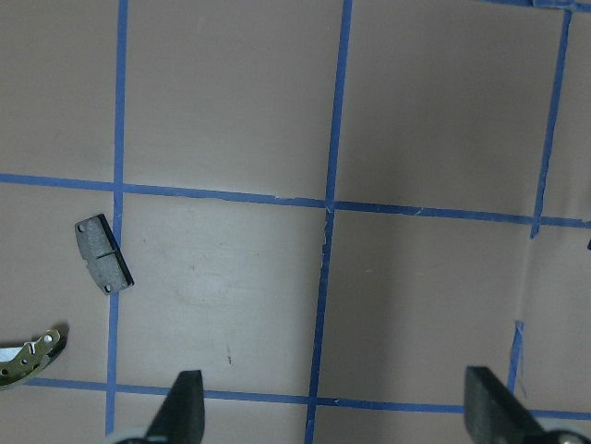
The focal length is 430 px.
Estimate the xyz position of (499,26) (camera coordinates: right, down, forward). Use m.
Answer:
(0.222, -0.217, 0.471)

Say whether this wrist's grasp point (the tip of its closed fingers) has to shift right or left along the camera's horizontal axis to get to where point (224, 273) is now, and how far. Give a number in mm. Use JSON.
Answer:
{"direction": "left", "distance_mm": 97}

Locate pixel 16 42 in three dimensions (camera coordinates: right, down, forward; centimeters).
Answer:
(-30.4, -19.6, 45.9)

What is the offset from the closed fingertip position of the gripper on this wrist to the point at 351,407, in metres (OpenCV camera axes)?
(0.052, 0.165, 0.360)

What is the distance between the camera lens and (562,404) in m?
0.527

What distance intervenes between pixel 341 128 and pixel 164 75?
0.202m

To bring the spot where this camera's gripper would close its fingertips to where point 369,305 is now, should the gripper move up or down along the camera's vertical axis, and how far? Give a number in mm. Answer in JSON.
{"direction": "down", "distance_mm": 39}

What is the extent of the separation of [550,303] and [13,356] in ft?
2.070

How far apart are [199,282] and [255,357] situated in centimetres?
11.2

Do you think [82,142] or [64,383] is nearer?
[82,142]

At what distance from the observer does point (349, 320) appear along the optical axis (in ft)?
1.661

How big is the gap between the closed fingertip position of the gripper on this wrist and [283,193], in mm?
340

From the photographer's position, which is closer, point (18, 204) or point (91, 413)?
point (18, 204)

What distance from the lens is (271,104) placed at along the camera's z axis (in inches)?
18.67

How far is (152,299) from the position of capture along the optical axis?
0.497 meters

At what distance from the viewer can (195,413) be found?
13.4 cm

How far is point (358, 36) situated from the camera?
1.535 feet

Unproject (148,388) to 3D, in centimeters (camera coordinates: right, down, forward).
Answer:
(-17.8, 19.5, 51.0)

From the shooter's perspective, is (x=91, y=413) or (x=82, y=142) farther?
(x=91, y=413)

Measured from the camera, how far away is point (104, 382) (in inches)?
19.98

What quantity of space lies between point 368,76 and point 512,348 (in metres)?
0.364

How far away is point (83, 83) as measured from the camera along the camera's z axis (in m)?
0.466

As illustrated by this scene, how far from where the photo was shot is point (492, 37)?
1.548 ft

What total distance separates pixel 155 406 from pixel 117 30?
1.415 feet

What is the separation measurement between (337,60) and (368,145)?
99mm
